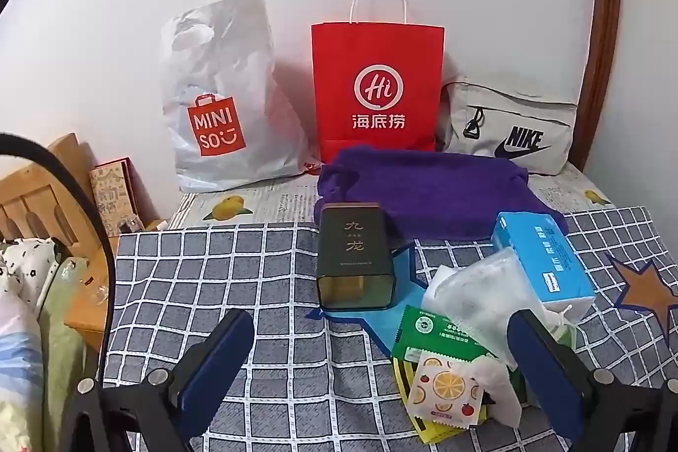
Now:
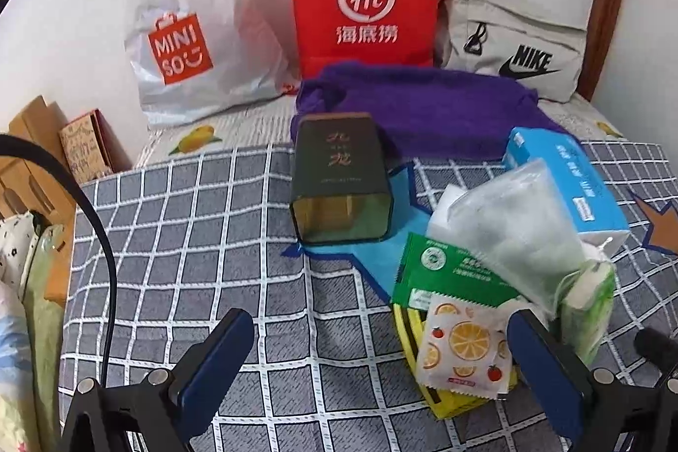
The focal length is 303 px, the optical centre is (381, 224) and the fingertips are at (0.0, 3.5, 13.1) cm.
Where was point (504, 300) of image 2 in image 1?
[477, 356]
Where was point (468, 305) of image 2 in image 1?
[449, 359]
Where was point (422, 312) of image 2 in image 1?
[414, 364]
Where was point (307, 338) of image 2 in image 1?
[326, 381]
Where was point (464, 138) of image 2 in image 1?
[459, 220]
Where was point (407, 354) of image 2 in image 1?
[402, 395]
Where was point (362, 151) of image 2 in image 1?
[373, 239]
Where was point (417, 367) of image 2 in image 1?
[408, 403]
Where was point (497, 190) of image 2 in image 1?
[477, 272]
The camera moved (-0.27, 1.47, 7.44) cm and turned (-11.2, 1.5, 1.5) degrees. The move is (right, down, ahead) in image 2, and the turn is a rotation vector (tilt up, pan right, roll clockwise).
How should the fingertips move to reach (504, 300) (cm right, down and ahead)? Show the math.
Match in image 1: (477, 356)
Lens distortion: noticeable, but triangulation still works here
Corrected for the turn = (477, 356) rotated by (11.2, -1.5, -1.5) degrees = (465, 287)
Shift in x = 465 - 504 = -39 px
Pixels from centre = 465 - 381 = 84 px
Depth = (focal length * move right - pixels from centre * move ahead) / shift = (303 * (-0.27) - 84 * 7.44) / (-39) = (-81.81 - 624.96) / (-39) = -706.77 / (-39) = 18.1 cm
Right of the camera ~ 8.0 cm
Down from the camera ~ 4.9 cm
From the fingertips = (right, down, depth) - fingertips = (8.0, 4.9, 18.1) - (0.0, 3.5, 13.1) = (8.0, 1.4, 5.0) cm
Between the fingers? no
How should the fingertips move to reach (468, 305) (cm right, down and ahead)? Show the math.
Match in image 1: (449, 359)
Lens distortion: too large to triangulate
Depth by eye ~ 19.3 cm
Right of the camera ~ 5.8 cm
Down from the camera ~ 5.4 cm
From the fingertips = (right, down, depth) - fingertips = (5.8, 5.4, 19.3) - (0.0, 3.5, 13.1) = (5.8, 1.9, 6.2) cm
Between the fingers? no
